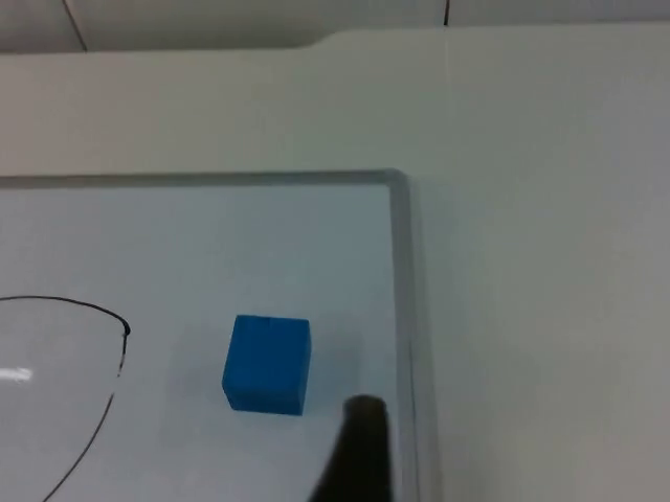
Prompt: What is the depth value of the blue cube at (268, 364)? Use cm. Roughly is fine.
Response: 40 cm

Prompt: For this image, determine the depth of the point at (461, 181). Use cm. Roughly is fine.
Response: 55 cm

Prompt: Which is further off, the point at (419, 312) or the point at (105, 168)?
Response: the point at (105, 168)

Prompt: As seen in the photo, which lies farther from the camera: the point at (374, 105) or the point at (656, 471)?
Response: the point at (374, 105)

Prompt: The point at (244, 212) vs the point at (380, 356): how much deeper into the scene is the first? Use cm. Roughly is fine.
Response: 8 cm

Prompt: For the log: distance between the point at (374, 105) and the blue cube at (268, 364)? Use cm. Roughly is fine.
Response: 32 cm

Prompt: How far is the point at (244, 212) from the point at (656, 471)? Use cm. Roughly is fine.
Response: 36 cm

